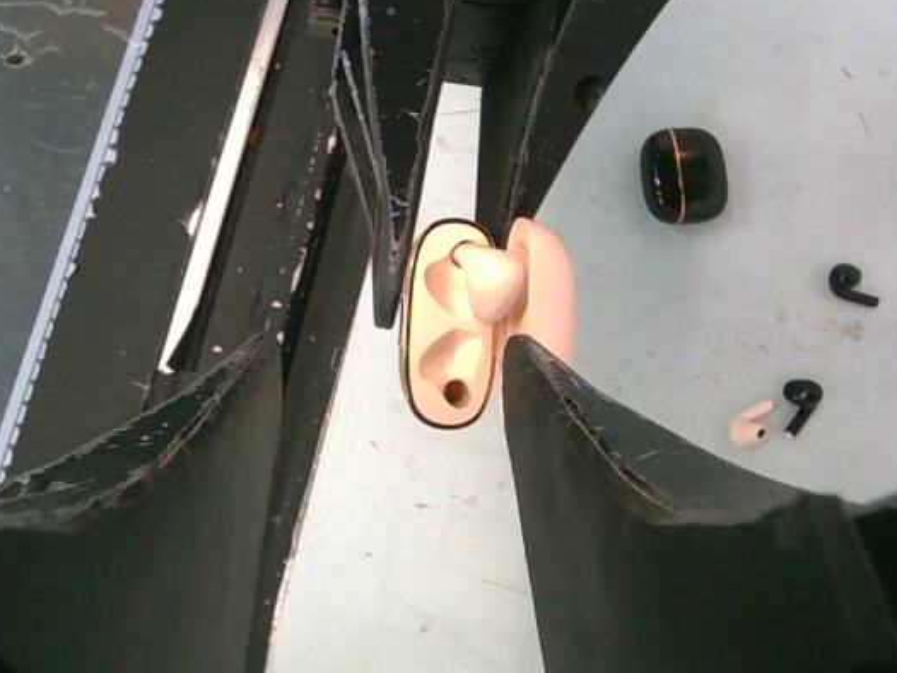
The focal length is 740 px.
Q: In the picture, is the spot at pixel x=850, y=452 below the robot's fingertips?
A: yes
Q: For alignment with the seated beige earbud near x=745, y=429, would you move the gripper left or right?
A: right
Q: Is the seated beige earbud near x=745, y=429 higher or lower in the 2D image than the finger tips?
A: lower
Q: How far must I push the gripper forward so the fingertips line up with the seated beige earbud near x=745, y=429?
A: 3.7 in
